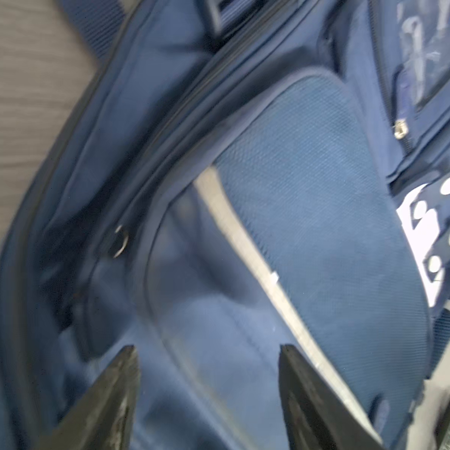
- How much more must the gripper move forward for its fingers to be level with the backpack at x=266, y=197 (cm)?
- 4.5 cm
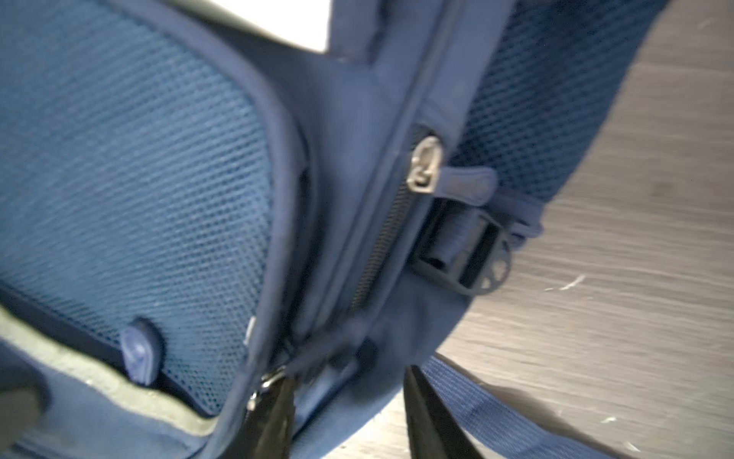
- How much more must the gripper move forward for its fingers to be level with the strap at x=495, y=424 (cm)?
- 2.0 cm
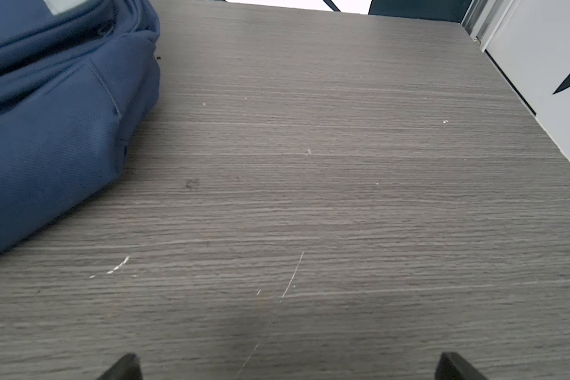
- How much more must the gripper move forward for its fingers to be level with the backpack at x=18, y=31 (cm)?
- 10.5 cm
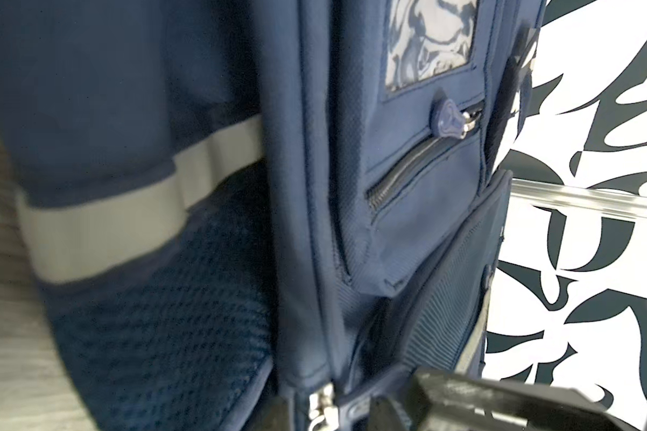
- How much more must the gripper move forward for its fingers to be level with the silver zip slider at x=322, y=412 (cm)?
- 1.4 cm
